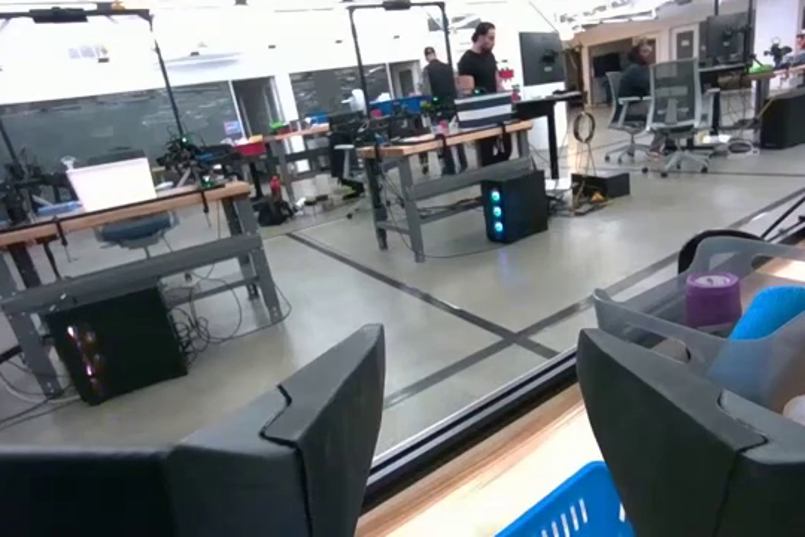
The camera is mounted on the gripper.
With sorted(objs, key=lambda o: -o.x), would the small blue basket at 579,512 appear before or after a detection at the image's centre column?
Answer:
before
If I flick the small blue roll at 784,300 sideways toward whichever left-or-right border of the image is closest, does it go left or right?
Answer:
right
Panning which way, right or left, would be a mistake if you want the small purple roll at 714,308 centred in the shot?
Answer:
left
